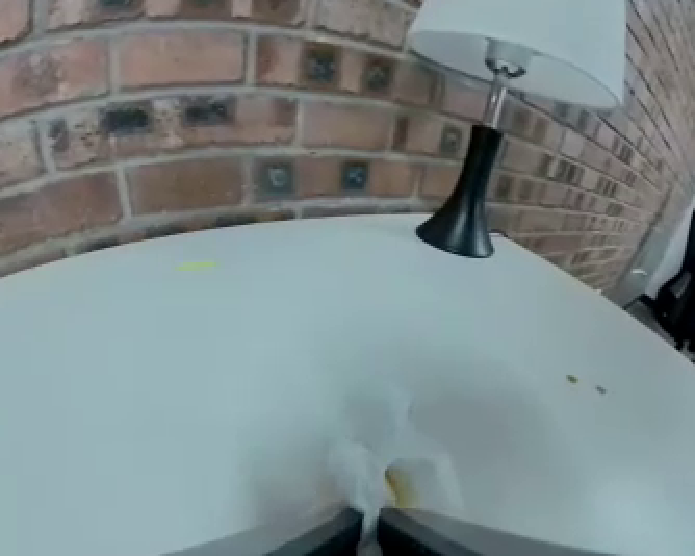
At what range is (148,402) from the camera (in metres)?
0.132

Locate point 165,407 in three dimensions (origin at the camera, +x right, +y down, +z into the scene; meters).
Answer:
(-0.089, 0.059, 0.131)

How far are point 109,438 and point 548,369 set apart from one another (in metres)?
0.262

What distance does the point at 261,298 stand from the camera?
22.2 cm

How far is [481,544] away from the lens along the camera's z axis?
63 millimetres

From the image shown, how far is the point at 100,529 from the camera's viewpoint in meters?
0.076

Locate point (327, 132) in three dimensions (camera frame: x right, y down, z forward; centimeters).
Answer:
(-2.2, -16.6, 35.5)

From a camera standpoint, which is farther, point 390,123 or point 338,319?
point 390,123

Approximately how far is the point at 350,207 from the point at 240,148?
15.6 cm

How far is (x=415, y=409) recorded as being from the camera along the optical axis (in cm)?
14.8

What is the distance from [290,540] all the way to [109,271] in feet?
0.872

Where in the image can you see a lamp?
(517,7)

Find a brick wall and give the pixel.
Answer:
[103, 40]

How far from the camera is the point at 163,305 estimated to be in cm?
20.4

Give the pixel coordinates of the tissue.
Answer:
[371,444]

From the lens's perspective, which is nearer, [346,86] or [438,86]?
[346,86]

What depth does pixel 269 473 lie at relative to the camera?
0.109 meters

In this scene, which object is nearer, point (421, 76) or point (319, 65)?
point (319, 65)

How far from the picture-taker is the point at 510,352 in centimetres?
20.0

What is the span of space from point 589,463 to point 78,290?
14.46 inches
